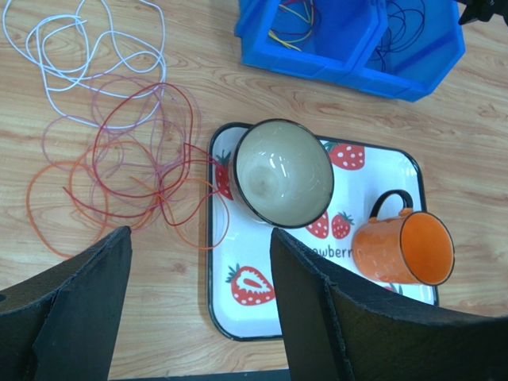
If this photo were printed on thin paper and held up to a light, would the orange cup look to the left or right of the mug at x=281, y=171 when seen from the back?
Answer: Left
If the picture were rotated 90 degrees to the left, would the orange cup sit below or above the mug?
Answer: Above
